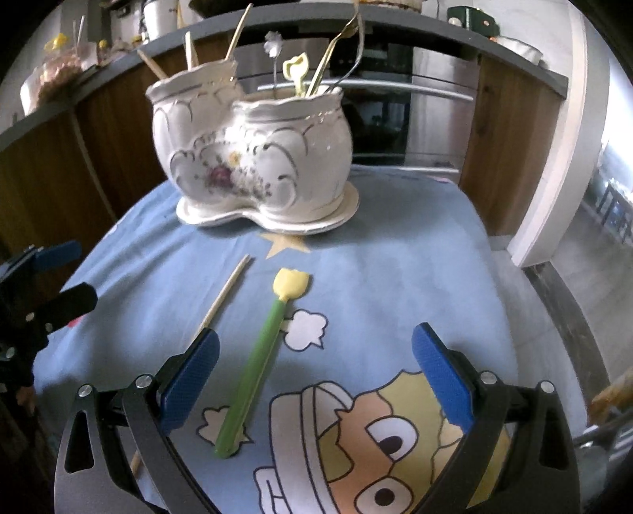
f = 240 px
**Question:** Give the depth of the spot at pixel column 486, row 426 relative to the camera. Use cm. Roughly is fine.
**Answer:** Roughly 4 cm.

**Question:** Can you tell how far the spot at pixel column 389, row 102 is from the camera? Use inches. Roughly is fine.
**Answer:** 18 in or so.

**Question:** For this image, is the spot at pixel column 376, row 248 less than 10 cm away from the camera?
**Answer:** no

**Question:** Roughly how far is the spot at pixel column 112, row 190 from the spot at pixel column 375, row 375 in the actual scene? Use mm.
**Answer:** Looks like 774 mm.

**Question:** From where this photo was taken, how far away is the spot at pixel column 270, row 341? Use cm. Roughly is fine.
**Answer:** Roughly 14 cm from the viewpoint.

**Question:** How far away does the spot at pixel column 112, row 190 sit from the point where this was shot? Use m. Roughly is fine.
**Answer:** I'd say 0.50 m.

